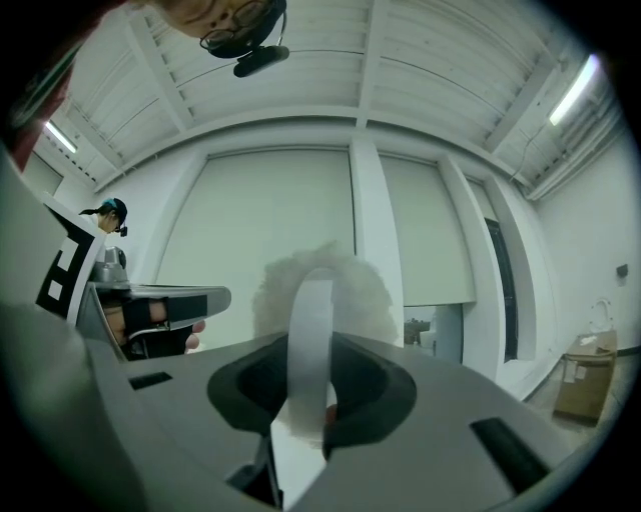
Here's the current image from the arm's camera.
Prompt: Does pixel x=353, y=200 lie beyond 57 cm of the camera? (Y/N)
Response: Y

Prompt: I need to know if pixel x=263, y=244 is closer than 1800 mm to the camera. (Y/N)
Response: Y

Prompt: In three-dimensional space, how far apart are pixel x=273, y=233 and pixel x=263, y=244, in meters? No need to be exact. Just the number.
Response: 0.10

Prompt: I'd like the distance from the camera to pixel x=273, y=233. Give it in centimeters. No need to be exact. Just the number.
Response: 102

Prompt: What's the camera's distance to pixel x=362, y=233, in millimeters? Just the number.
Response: 902

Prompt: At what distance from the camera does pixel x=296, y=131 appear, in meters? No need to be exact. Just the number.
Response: 1.18

